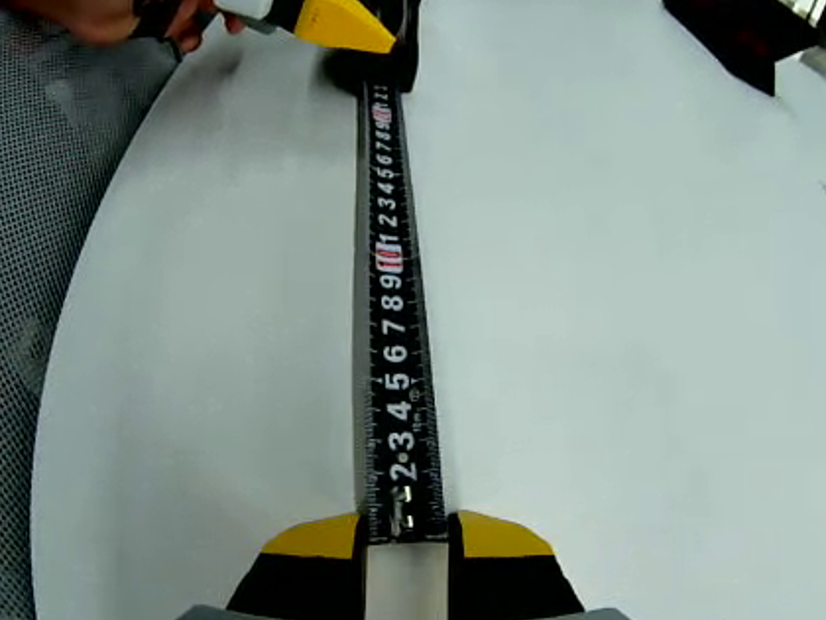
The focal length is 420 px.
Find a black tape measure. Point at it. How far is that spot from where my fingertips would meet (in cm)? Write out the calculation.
Where the fingertips would meet: at (420, 498), depth ~ 12.5 cm
Black tape measure: at (406, 506), depth ~ 10.5 cm
Ahead = object depth - fingertip depth = 10.5 - 12.5 = -2.0 cm
Right of the fingertips ~ -0.5 cm
Down from the fingertips ~ -0.8 cm
Distance = sqrt(ahead**2 + right**2 + down**2) = sqrt((-2.0)**2 + (-0.5)**2 + (-0.8)**2) = 2.2 cm
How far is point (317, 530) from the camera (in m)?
0.088
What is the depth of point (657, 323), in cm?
15.8
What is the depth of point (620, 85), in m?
0.247
